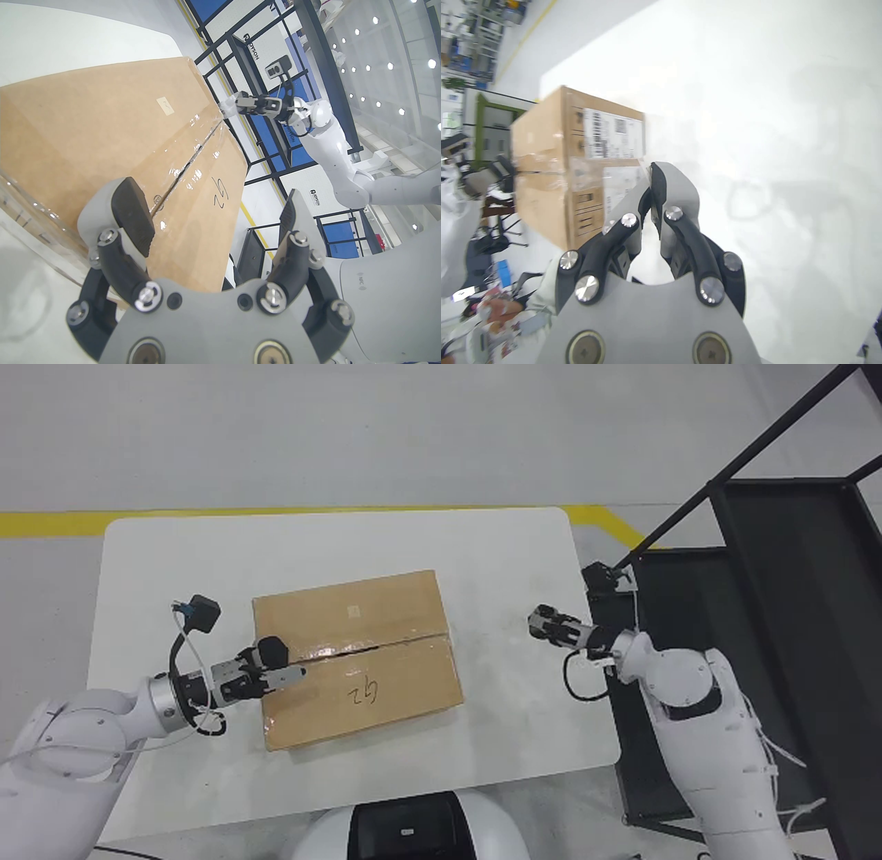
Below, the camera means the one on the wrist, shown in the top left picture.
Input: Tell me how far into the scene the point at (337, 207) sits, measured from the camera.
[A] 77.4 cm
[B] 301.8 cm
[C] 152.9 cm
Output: B
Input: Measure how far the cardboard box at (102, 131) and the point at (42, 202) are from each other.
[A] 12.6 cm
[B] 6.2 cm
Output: B
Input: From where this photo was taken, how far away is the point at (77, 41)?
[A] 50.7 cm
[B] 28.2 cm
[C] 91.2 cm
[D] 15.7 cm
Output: B
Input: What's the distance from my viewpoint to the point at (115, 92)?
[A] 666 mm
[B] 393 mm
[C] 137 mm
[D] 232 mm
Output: C
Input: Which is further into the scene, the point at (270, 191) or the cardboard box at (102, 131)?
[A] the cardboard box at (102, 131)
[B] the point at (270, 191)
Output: B
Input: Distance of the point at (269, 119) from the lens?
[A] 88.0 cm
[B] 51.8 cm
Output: A
